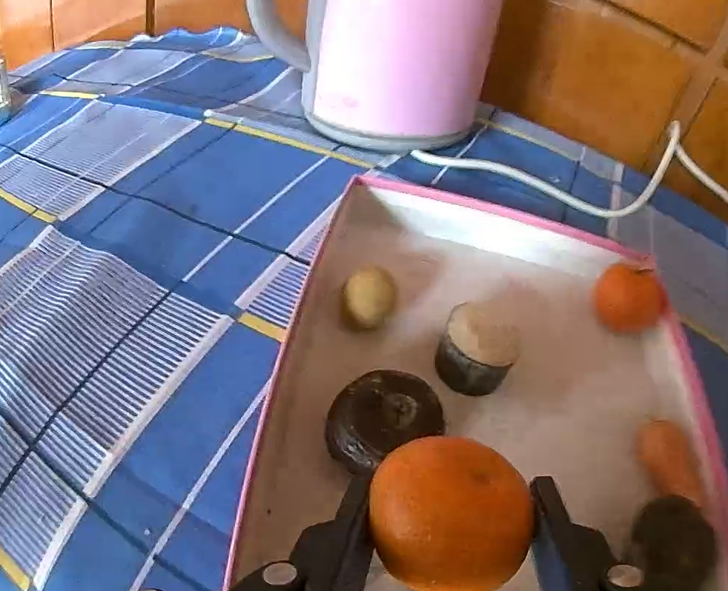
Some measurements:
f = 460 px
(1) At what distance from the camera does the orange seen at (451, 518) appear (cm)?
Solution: The camera is 8.0 cm from the orange seen at (451, 518).
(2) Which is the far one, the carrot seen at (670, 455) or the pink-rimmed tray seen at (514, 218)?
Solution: The pink-rimmed tray, I'd say.
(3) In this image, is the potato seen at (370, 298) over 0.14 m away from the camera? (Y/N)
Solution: Y
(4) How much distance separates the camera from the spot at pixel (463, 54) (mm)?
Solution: Depth: 293 mm.
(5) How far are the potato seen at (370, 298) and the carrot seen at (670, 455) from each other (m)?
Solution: About 0.148 m, straight-line.
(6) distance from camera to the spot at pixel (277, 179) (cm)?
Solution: It's 29.6 cm away.
